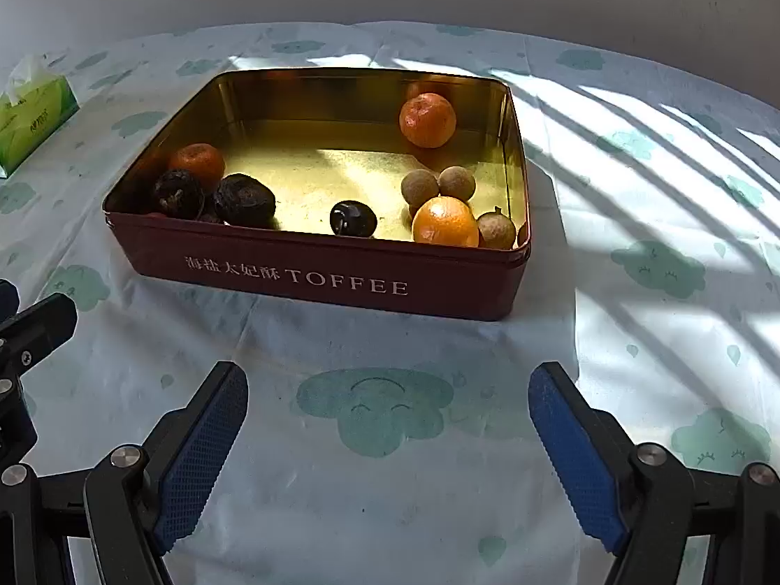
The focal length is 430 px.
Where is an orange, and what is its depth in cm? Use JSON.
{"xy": [446, 221], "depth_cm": 22.1}
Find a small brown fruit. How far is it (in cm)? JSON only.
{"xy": [458, 183], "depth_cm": 26.1}
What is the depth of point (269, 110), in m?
0.34
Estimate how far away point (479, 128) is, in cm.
32.6
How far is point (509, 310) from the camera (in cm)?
21.3
